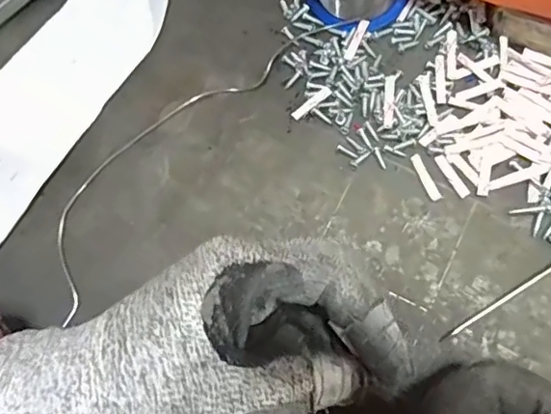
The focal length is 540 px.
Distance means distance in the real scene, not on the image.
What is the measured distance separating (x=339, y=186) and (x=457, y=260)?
75 mm

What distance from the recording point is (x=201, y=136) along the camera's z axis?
1.031 feet

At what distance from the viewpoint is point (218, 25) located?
0.332 meters

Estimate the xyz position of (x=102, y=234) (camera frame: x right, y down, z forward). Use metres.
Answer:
(-0.093, 0.015, 0.308)

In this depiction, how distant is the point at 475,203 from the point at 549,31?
10.2cm

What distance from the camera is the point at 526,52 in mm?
296

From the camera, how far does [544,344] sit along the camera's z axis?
0.266 m

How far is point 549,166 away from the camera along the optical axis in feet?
0.910

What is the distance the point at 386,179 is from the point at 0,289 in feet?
0.710

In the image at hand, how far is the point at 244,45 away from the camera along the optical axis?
0.327 metres

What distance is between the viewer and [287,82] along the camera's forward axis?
1.035 feet

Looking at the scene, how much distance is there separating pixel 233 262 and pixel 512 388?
0.116 metres

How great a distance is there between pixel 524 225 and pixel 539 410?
0.118 meters

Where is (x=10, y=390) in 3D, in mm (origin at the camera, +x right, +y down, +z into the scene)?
(-91, 64, 201)

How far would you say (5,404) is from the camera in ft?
0.648

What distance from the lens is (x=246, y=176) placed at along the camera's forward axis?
12.11 inches

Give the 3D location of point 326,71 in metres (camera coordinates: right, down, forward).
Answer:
(0.031, -0.080, 0.312)

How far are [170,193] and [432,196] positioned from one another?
0.147 meters
